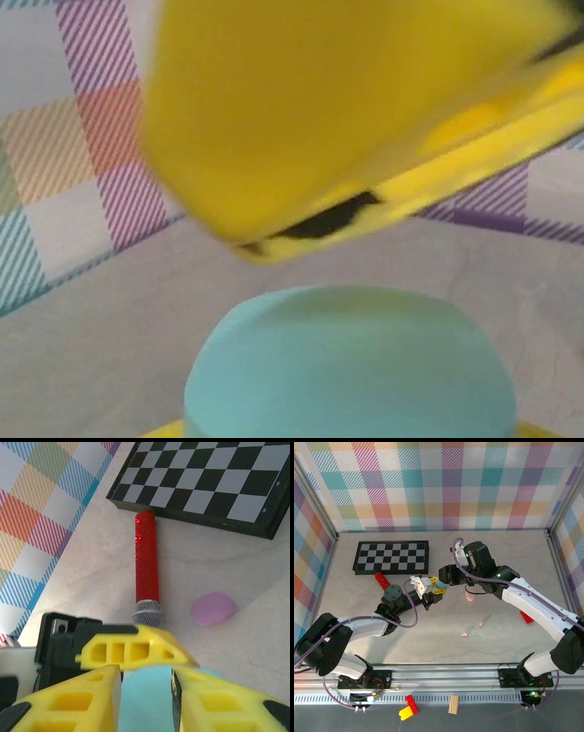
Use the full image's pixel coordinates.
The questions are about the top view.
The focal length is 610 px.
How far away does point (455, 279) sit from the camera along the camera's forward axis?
21.97 inches

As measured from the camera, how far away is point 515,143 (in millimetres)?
88

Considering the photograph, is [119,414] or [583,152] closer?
[119,414]

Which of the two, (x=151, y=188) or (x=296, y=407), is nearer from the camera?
(x=296, y=407)

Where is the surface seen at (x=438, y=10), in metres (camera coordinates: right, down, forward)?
(0.010, -0.014, 0.040)

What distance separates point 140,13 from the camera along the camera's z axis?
0.70m

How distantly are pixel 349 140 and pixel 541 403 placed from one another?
0.41 m

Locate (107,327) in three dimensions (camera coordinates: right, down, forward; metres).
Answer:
(-0.157, 0.094, 0.537)

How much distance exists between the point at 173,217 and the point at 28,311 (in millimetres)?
242

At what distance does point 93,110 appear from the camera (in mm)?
659

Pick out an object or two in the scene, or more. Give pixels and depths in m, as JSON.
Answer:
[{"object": "mint-green rounded plastic charging case", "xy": [348, 399], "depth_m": 0.066}]

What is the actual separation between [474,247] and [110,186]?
15.75 inches

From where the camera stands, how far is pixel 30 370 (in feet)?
1.60

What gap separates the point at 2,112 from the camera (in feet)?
1.89

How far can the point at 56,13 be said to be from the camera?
23.95 inches

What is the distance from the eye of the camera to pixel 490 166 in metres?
0.09

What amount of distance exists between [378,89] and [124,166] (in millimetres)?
690
